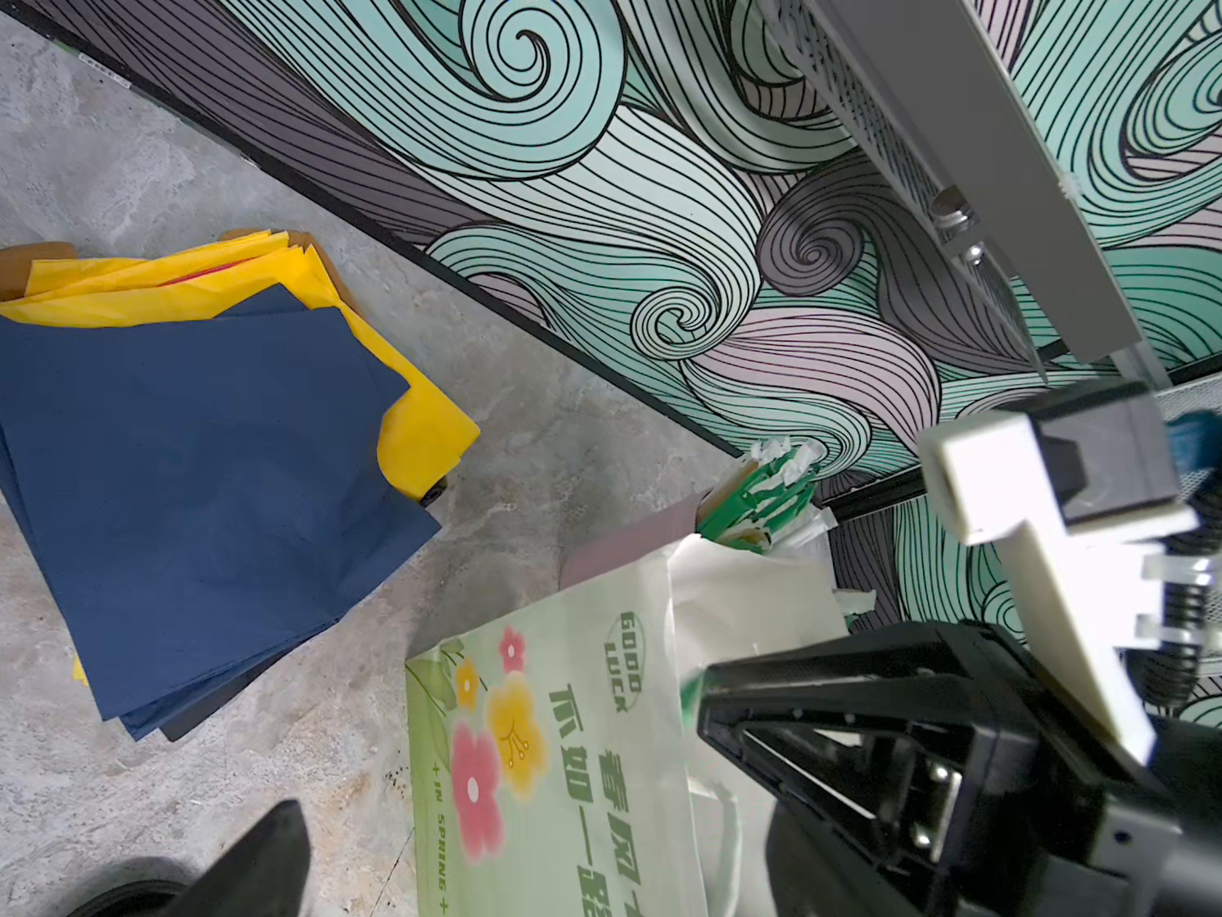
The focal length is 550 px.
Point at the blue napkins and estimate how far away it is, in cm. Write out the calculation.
Location: (191, 494)
Opposite edges: (25, 536), (387, 367)
Size in the image = sqrt((387 - 25)^2 + (536 - 367)^2) = 400 px
Physical size: about 22.1 cm
Distance = focal length * physical size / size in the image = 550 * 22.1 / 400 = 30.4 cm
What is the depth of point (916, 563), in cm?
82.2
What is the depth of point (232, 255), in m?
0.380
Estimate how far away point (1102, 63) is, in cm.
40.3
